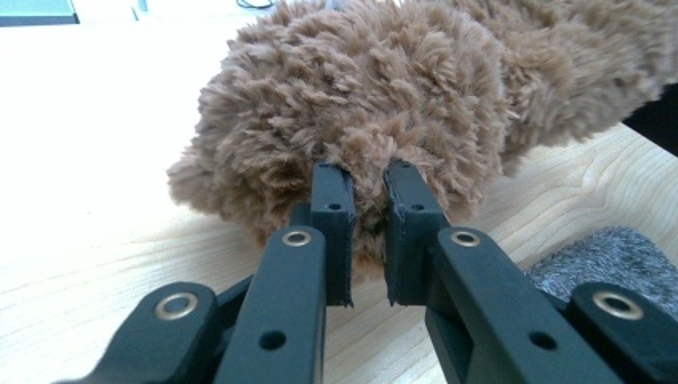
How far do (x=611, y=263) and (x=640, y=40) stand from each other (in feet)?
0.492

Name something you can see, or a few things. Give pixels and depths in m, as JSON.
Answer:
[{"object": "grey cloth", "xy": [608, 256], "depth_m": 0.245}, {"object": "bear", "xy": [376, 88], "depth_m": 0.119}]

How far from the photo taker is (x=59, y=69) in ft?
0.946

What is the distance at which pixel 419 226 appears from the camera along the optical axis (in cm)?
8.4

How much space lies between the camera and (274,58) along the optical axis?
12.1cm

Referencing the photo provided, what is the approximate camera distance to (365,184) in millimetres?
103

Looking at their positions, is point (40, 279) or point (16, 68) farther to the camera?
point (16, 68)

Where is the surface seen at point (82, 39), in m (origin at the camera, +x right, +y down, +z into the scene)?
(-0.241, -0.144, 0.323)

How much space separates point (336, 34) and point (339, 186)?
0.200 ft

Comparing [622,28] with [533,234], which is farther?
[533,234]

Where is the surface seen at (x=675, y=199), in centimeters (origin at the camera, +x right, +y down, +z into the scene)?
(33.6, 0.7, 34.4)

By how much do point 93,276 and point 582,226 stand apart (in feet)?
1.152

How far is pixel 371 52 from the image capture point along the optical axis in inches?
4.70

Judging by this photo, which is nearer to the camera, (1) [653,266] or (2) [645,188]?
(1) [653,266]

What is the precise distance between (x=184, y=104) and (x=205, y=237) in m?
0.137

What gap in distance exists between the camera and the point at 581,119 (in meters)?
0.179

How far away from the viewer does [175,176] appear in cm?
16.2

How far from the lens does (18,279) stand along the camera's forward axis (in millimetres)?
175
